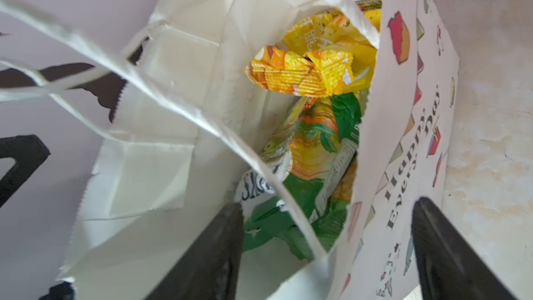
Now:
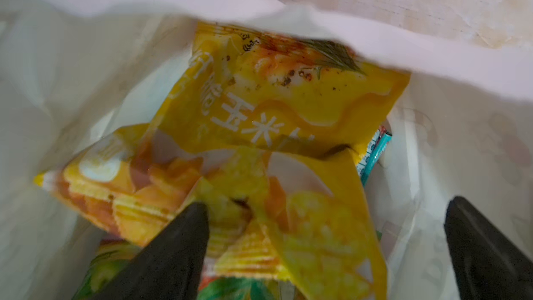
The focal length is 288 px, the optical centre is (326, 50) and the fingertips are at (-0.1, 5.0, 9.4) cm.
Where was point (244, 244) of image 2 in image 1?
[310, 80]
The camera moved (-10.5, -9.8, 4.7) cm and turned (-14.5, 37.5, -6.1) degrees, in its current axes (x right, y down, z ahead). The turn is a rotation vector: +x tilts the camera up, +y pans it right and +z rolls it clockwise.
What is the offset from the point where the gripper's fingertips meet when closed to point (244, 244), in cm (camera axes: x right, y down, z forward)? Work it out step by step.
In image 1: (310, 80)
Lens distortion: small
Corrected for the turn = (310, 80) rotated by (14.5, -37.5, 6.1) degrees = (76, -14)
Disparity in y = -14 − 244 = -258 px
Pixels from centre = -14 − 50 = -64 px
Depth = (focal length × move down − pixels from centre × move ahead) ÷ disparity = (288 × (-9.8) − (-64) × 4.7) ÷ (-258) = (-2822.4 − (-300.8)) ÷ (-258) = -2521.6 ÷ (-258) = 9.8 cm
Right of the camera ≈ -2.8 cm
Down from the camera ≈ 6.2 cm
Offset = (right, down, depth) − fingertips = (-2.8, 6.2, 9.8) − (-0.1, 5.0, 9.4) = (-2.7, 1.2, 0.4) cm
Between the fingers? maybe
